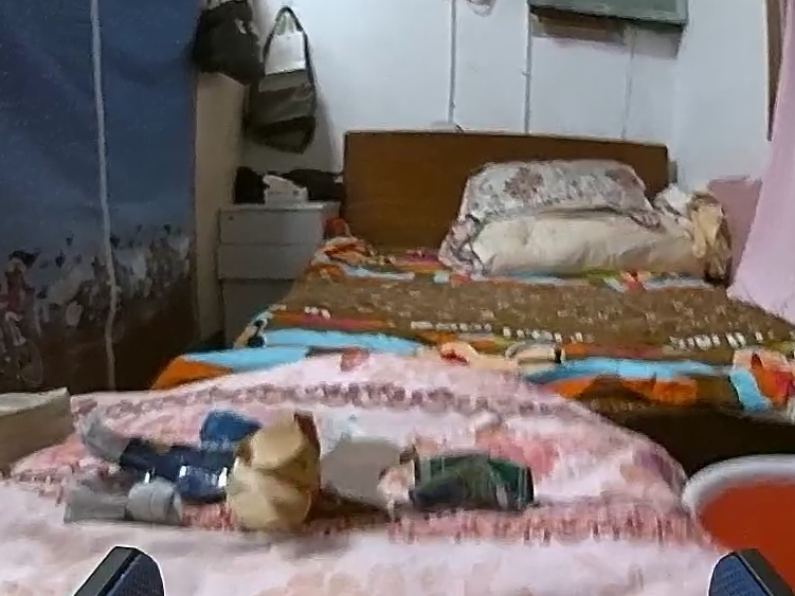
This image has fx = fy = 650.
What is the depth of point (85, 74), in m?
1.192
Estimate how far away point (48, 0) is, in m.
0.997
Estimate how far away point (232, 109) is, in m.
2.437
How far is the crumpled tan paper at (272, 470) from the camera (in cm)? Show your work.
Actual size ≈ 5.6 cm
Opposite edges: (272, 420), (272, 533)
Size in the image = 533 - 420 = 113 px
Distance = focal length * actual size / size in the image = 650 * 5.6 / 113 = 32.2 cm
